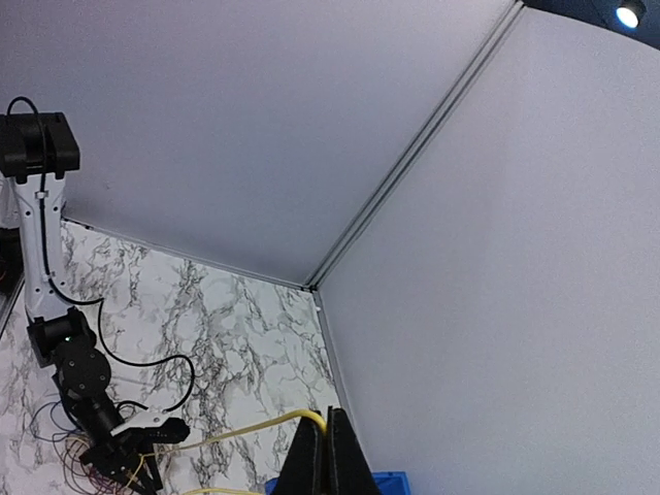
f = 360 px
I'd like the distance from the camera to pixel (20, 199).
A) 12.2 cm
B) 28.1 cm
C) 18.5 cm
B
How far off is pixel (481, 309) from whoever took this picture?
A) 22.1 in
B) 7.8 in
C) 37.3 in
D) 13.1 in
A
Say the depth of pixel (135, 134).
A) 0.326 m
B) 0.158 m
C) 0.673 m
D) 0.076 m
C
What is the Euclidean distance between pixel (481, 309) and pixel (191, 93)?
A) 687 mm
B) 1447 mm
A
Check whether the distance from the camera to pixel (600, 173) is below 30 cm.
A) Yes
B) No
B
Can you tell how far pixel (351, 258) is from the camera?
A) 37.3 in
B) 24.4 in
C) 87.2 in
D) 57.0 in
A
